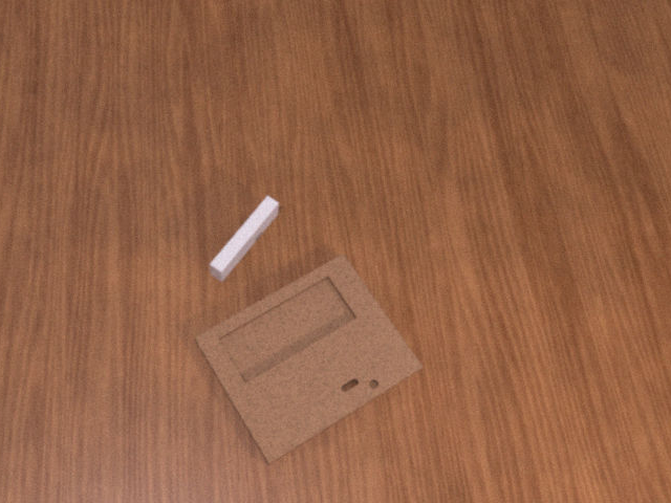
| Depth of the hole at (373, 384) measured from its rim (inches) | 0.2 |
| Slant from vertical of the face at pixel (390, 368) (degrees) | 90 |
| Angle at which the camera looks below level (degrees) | 65 |
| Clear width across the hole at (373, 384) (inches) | 0.3 |
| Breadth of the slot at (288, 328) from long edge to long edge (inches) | 1.6 |
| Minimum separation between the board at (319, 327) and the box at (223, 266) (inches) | 1.2 |
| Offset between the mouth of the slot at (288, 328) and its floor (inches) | 0.2 |
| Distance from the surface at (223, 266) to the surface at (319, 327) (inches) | 3.5 |
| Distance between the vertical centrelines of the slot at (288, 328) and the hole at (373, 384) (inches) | 3.0 |
